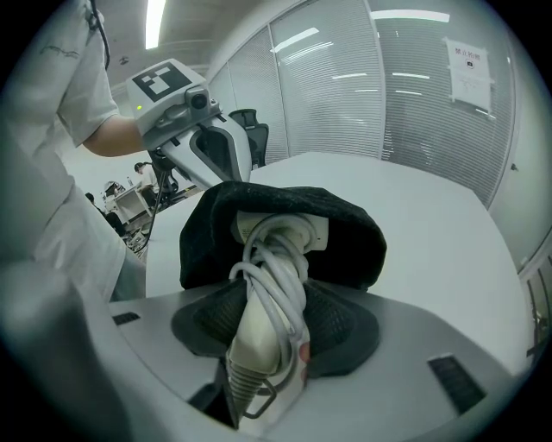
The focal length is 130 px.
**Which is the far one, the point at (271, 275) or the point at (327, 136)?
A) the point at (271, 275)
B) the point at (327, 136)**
B

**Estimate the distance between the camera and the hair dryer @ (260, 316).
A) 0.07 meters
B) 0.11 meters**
A

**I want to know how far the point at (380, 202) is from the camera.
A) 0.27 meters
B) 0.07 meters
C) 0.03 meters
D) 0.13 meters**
A

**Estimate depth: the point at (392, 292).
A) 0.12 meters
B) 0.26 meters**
A

